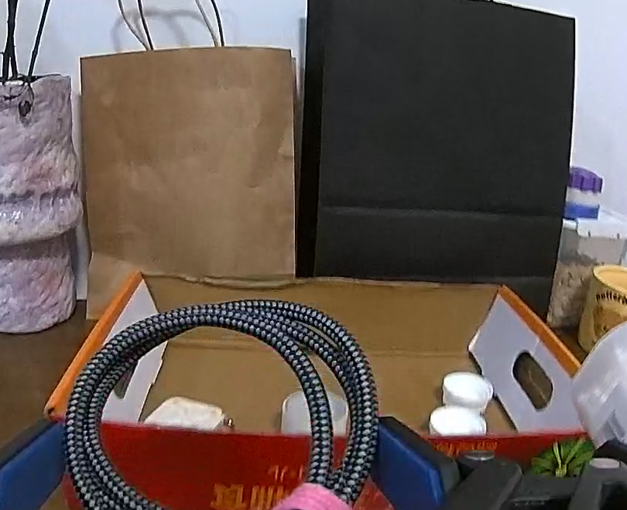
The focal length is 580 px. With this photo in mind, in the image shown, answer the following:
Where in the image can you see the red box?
(299, 456)

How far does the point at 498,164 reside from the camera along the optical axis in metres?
0.521

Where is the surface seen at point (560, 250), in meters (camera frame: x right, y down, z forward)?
(0.264, -0.007, 0.575)

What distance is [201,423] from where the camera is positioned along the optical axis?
1.104 feet

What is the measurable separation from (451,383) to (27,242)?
37.9 cm

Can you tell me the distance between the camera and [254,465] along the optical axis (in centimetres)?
28.1

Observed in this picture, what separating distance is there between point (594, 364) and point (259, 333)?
0.386 ft

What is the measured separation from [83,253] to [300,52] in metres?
0.309

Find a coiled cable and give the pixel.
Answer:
(222, 427)

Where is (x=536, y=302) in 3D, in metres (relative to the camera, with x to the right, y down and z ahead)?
(0.233, 0.047, 0.568)

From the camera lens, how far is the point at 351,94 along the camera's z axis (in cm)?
48.6

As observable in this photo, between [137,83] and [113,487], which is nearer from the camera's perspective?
[113,487]

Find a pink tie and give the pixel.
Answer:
[330,509]

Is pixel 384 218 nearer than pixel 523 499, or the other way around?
pixel 523 499

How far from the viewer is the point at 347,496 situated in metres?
0.127

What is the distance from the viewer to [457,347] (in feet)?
1.709

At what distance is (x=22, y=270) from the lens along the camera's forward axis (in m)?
0.483

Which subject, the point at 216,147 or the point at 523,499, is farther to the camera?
the point at 216,147

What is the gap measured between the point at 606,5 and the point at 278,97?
444mm

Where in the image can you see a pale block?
[184,412]

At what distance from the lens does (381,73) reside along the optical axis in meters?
0.486
